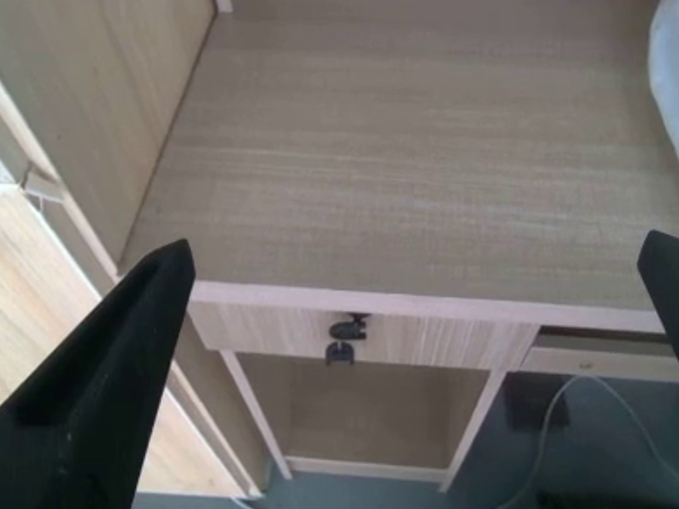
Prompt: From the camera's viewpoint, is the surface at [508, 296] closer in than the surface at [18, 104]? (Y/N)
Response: N

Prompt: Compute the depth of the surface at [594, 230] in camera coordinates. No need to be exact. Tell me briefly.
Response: The depth is 17 in.

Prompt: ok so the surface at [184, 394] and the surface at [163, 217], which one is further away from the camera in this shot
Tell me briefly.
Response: The surface at [184, 394], it's more distant.

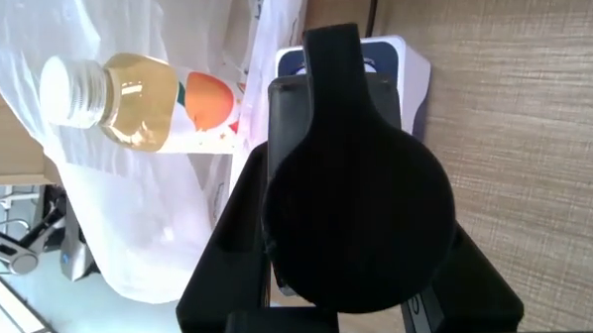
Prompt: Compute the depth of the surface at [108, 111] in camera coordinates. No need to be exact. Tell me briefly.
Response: The depth is 8 in.

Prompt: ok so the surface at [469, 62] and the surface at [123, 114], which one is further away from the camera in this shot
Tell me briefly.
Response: The surface at [469, 62], it's more distant.

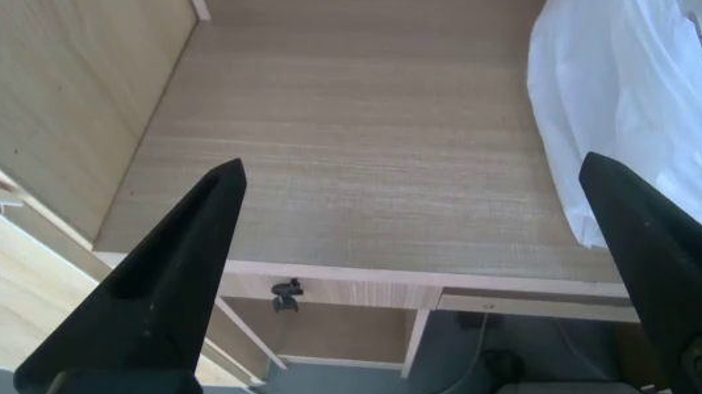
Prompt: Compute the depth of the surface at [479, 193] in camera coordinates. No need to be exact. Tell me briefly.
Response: The depth is 16 in.

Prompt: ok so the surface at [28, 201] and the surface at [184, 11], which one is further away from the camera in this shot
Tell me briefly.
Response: The surface at [184, 11], it's more distant.

